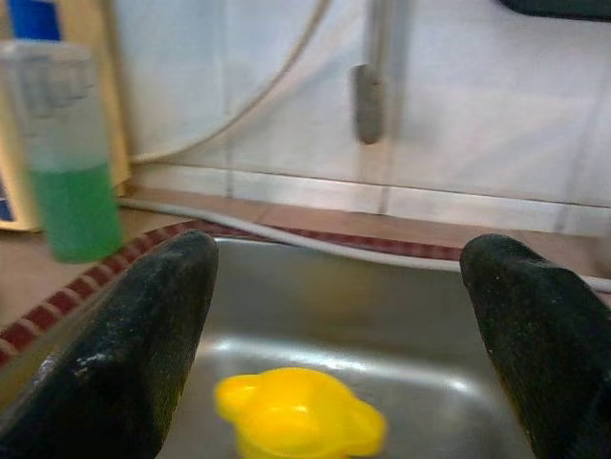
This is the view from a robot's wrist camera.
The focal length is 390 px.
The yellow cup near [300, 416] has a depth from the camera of 332 mm.
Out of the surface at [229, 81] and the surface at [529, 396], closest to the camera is the surface at [529, 396].
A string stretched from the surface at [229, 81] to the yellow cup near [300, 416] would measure 347 mm.
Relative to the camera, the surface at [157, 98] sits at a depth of 445 mm.
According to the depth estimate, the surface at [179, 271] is 76 mm from the camera.
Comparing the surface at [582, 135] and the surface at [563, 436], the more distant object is the surface at [582, 135].
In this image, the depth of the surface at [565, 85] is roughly 374 mm.
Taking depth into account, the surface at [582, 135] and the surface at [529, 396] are 416 mm apart.
